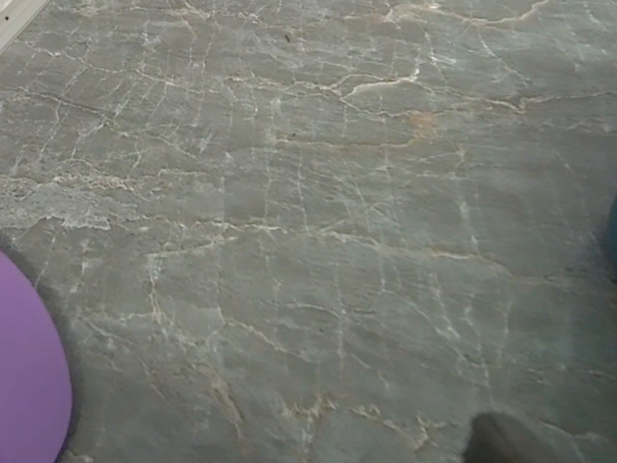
the spot at (293, 255) depth from viewpoint: 10.0 inches
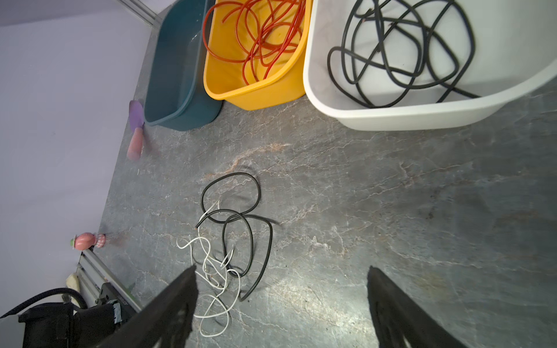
the spot at (178, 78) depth from viewpoint: 16.8 inches
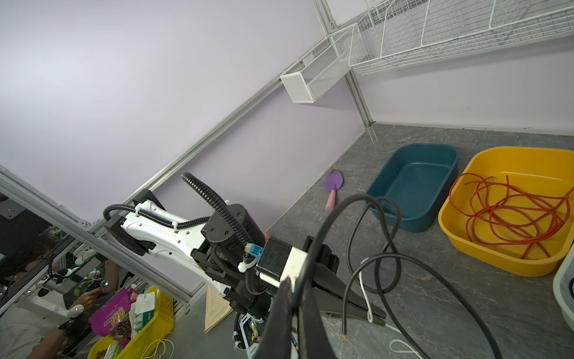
the spot at (208, 140) depth from viewpoint: 27.0 inches
